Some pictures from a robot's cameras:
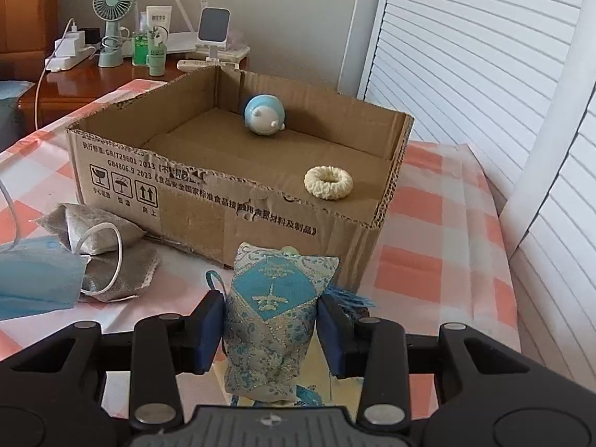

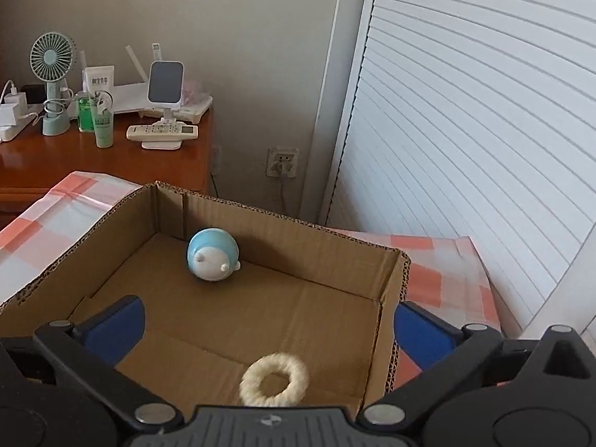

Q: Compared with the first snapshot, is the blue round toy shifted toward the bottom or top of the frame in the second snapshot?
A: bottom
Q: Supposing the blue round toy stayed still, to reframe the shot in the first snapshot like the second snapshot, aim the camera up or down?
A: up
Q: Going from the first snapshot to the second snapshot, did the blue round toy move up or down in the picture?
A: down
